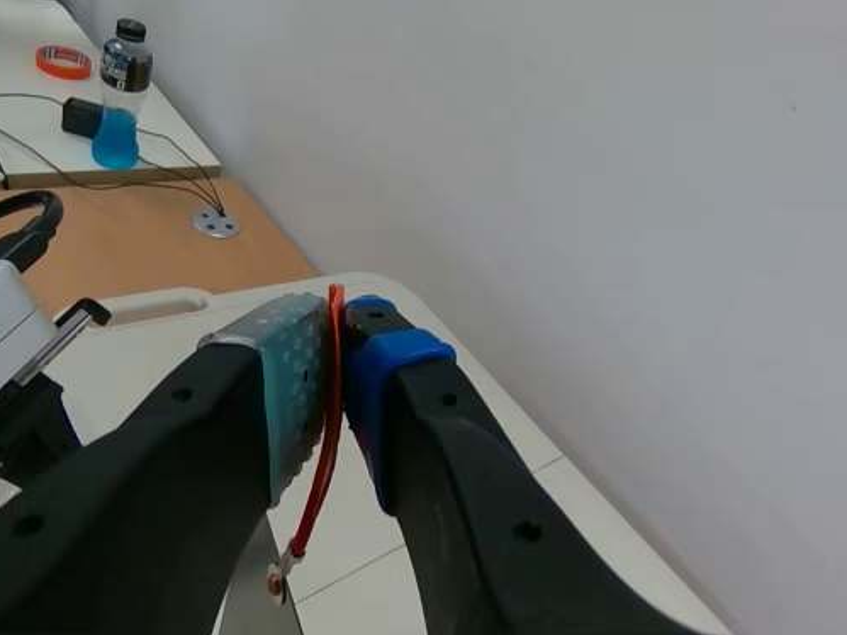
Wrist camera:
the blue solution, width
6.2 cm.
how big is the blue solution lengthwise
9.2 cm.
